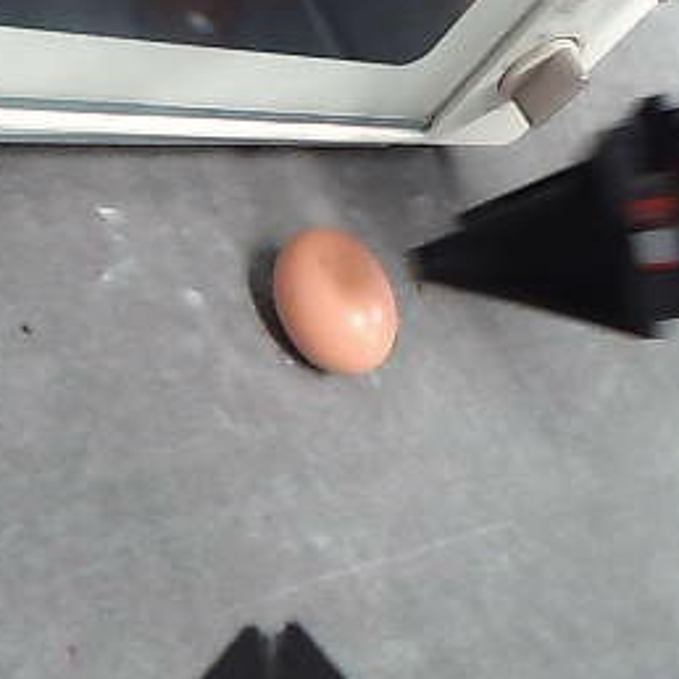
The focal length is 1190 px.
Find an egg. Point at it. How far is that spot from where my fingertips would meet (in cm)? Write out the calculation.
Where the fingertips would meet: at (284, 657), depth ≈ 12.3 cm
Egg: at (335, 296), depth ≈ 45.6 cm
Forward = object depth − fingertip depth = 45.6 − 12.3 = 33.3 cm
Right of the fingertips ≈ 2.2 cm
Down from the fingertips ≈ -5.8 cm
Straight-line distance = √(forward² + right² + down²) = √(33.3² + 2.2² + (-5.8)²) = 33.9 cm
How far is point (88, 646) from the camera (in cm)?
35.1
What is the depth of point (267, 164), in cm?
51.6
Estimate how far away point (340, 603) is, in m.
0.410
